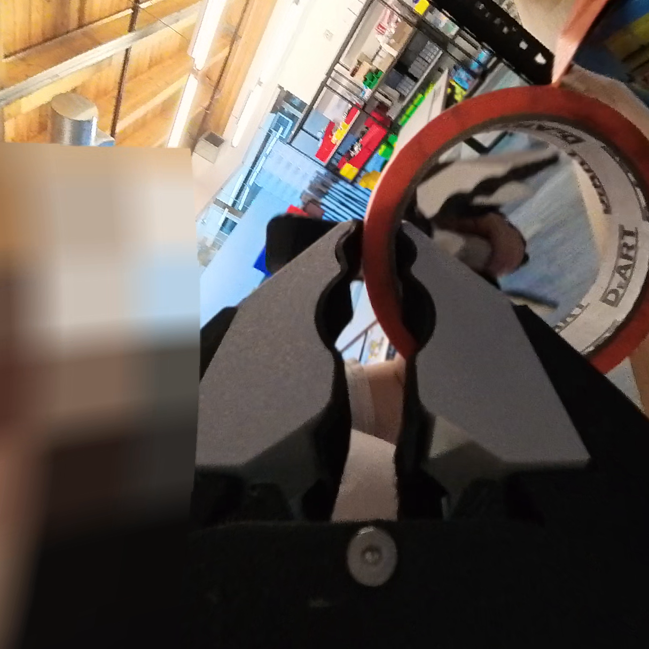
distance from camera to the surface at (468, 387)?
about 0.075 m

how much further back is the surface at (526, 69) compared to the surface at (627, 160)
about 0.342 m

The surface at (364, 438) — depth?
about 0.393 m

